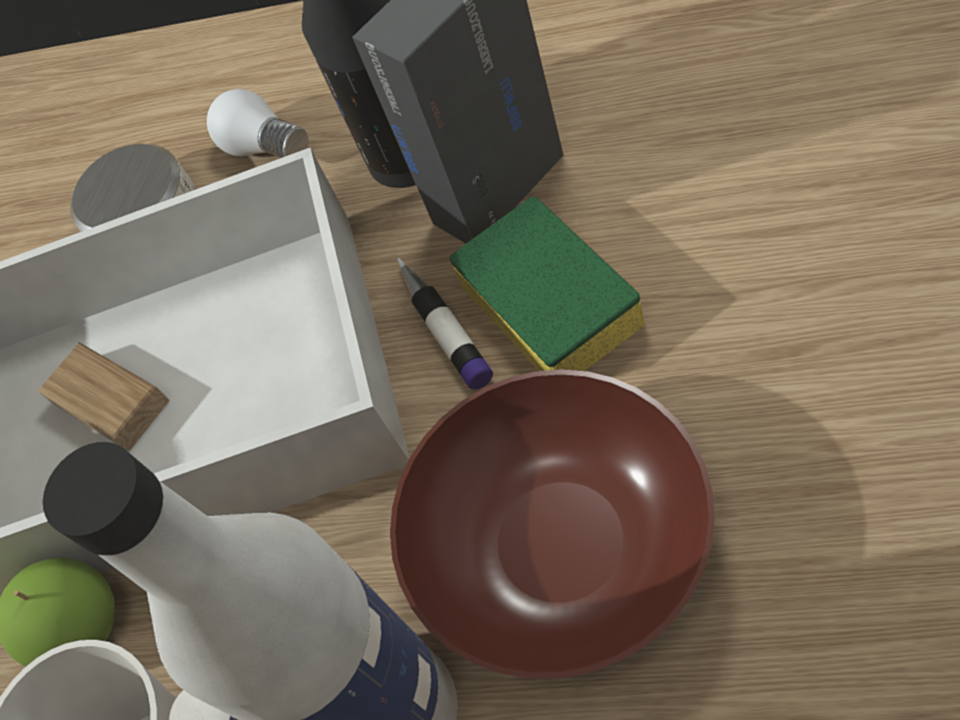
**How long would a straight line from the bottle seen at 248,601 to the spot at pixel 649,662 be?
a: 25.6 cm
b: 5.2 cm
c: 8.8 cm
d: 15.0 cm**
a

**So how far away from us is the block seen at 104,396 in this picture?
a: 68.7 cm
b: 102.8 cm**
a

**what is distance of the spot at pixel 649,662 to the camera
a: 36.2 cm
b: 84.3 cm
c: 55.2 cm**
c

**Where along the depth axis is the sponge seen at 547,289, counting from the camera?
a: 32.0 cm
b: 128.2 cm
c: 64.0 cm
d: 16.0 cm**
c

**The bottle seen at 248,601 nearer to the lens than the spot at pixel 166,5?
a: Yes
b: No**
a

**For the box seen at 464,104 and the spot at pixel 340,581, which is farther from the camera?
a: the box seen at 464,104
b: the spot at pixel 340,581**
a

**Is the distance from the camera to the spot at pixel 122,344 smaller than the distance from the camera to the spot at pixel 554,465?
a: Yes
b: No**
b

